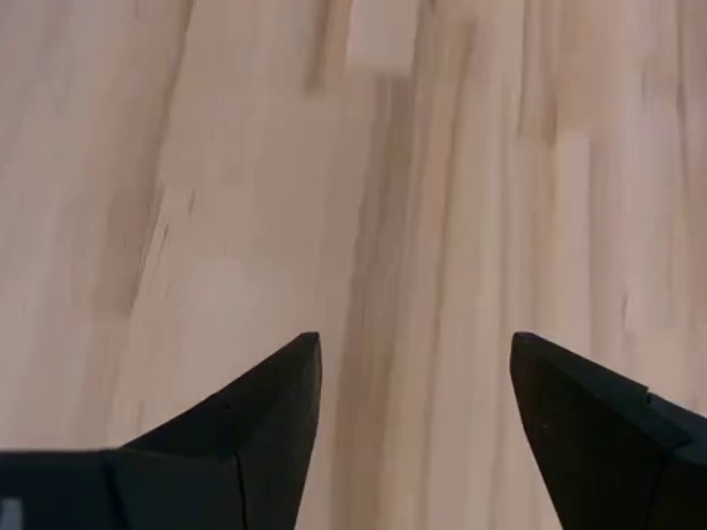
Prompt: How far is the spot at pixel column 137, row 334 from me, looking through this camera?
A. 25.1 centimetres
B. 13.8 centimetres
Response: A. 25.1 centimetres

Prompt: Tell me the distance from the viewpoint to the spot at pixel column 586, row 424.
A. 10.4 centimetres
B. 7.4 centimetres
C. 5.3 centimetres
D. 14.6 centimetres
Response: B. 7.4 centimetres

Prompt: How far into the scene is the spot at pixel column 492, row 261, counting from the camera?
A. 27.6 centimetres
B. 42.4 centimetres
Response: A. 27.6 centimetres

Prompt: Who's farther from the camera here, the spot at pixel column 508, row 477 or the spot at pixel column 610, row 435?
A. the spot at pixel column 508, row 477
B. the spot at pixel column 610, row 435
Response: A. the spot at pixel column 508, row 477

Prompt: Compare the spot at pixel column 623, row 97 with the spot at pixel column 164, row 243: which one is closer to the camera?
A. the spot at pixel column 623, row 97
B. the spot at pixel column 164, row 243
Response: B. the spot at pixel column 164, row 243

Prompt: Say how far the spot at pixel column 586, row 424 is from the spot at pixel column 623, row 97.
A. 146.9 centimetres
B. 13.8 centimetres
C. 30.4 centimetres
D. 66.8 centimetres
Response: C. 30.4 centimetres

